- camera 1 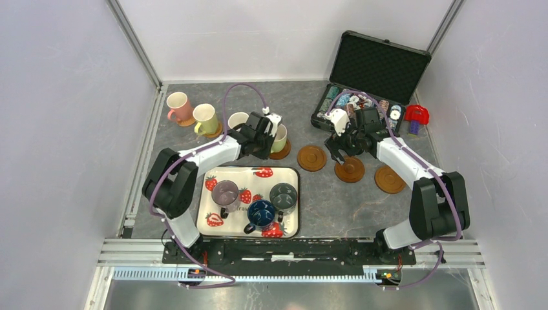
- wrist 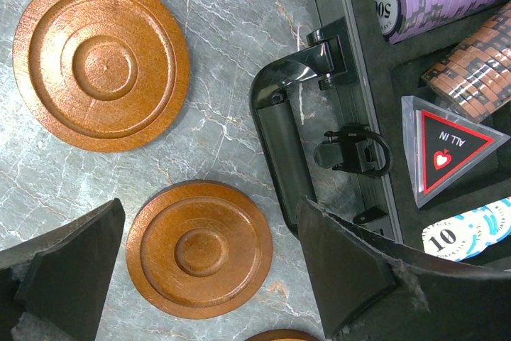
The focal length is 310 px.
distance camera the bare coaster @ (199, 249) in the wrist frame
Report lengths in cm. The camera is 23.2 centimeters from the bare coaster @ (199, 249) in the wrist frame.
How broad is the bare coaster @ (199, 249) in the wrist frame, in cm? Best guess: 10.8 centimeters.
